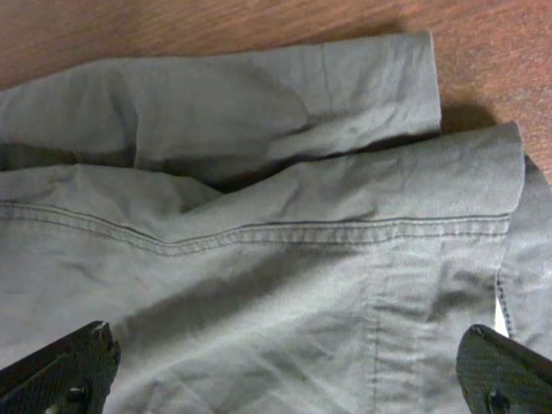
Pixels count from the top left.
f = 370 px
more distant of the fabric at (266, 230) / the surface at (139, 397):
the surface at (139, 397)
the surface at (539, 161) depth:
0.163 m
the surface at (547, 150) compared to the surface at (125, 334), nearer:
the surface at (547, 150)
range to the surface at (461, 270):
0.161 m
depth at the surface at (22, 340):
0.220 m
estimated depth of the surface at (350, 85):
0.162 m
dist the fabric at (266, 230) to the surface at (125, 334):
0.104 m
